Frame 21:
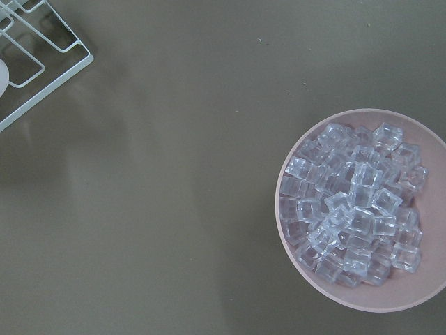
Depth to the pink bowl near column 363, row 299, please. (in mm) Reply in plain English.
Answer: The depth is 330 mm.
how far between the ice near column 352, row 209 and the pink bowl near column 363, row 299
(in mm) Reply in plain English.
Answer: approx 91 mm
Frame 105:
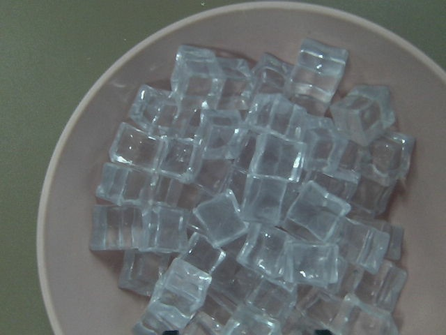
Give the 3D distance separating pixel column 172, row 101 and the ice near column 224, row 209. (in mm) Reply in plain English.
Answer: I get 62 mm.
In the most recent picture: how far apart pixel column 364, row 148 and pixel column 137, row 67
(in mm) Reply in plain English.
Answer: About 122 mm apart.
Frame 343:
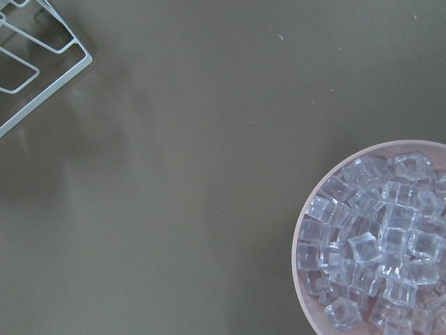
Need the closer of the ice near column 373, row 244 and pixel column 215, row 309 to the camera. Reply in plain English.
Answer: That would be the ice near column 373, row 244.
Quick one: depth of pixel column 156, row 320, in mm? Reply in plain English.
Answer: Close to 367 mm.
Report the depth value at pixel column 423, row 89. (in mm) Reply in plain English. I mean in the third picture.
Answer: I'd estimate 367 mm.
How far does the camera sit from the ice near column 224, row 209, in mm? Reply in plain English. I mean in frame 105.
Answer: The camera is 171 mm from the ice near column 224, row 209.
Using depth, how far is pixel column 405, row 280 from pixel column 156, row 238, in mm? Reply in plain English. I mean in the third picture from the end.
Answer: Estimated: 287 mm.
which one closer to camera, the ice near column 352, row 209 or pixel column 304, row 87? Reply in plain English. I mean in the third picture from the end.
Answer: The ice near column 352, row 209 sits closer.
